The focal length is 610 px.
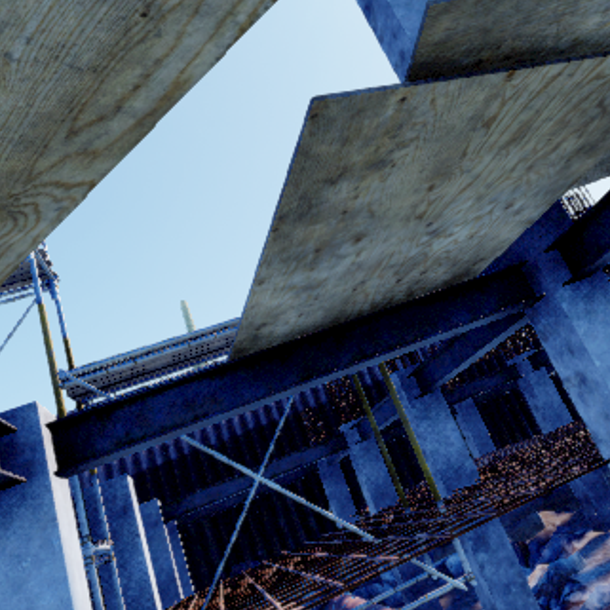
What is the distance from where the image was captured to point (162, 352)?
8183mm

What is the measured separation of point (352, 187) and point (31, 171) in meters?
1.49

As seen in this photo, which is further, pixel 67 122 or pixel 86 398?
pixel 86 398

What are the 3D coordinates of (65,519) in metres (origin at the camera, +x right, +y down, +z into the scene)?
(-1.70, 1.48, 4.77)

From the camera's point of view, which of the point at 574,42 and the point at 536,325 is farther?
the point at 536,325

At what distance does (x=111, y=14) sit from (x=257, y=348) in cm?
378

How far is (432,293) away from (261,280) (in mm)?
2363

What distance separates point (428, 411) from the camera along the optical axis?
10.2 meters

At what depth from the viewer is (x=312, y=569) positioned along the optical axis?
8103 millimetres

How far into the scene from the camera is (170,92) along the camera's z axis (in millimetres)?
1847

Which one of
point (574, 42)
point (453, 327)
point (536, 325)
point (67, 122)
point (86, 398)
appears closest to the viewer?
point (67, 122)

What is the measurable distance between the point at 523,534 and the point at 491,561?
8881 mm

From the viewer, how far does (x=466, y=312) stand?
5.71 meters

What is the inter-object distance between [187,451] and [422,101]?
22794 millimetres

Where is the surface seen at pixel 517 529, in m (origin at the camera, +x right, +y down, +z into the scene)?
(5.89, 5.95, 17.58)

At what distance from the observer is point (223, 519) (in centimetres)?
2334

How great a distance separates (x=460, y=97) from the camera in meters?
2.50

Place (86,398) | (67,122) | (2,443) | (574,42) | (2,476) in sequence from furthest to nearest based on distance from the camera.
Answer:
(86,398), (2,443), (2,476), (574,42), (67,122)

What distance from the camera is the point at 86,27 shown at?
151 cm

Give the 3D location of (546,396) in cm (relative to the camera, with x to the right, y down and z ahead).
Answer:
(624, 221, 1591)

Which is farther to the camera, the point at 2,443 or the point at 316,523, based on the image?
the point at 316,523

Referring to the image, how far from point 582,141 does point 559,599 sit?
1093 cm

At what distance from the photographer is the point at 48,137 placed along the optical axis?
1859 millimetres
